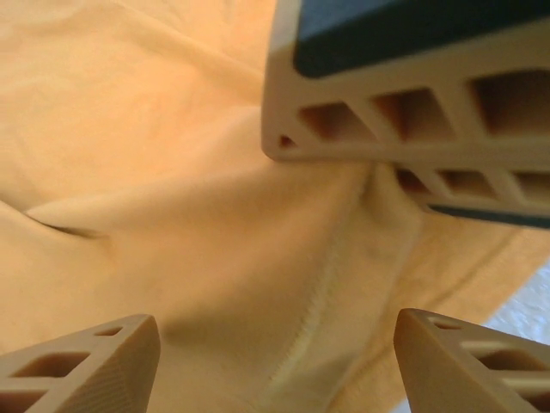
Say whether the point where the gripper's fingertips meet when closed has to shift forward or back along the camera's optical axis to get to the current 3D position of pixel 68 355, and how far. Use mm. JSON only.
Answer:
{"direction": "back", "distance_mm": 22}

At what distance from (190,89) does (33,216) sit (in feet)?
0.479

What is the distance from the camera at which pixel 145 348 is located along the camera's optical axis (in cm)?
8.6

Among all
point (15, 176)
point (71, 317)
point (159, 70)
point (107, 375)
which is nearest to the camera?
point (107, 375)

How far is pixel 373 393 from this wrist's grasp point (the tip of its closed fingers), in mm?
99

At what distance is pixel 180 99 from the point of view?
26.5cm

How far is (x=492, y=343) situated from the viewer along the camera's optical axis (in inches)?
2.79

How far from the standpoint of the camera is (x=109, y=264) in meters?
0.196

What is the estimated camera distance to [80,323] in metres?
0.188

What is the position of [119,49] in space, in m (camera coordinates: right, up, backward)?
(-0.140, 0.142, -0.306)

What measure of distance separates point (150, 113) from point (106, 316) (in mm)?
154

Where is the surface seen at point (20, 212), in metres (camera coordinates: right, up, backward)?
(-0.175, -0.006, -0.231)

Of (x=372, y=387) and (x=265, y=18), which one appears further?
(x=265, y=18)

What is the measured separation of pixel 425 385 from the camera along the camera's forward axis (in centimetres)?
7.8

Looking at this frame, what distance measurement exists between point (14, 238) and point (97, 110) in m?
0.115

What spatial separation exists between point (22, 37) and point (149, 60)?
154 millimetres

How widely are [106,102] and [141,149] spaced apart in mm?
65

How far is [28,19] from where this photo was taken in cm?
34.7

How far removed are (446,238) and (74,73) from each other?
0.326 meters

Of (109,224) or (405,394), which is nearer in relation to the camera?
(405,394)

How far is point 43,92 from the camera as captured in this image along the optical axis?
290mm

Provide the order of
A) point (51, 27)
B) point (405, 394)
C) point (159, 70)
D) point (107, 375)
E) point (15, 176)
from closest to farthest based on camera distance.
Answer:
point (107, 375) < point (405, 394) < point (15, 176) < point (159, 70) < point (51, 27)

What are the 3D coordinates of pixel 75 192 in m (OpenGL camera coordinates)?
(-0.139, 0.008, -0.235)

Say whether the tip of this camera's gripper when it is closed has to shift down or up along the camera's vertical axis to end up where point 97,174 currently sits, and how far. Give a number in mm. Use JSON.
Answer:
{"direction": "up", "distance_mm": 56}

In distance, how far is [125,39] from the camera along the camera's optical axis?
0.311m

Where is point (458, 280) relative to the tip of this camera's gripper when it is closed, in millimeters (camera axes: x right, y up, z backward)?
(100, -6, -85)

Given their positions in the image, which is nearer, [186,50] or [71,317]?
[71,317]
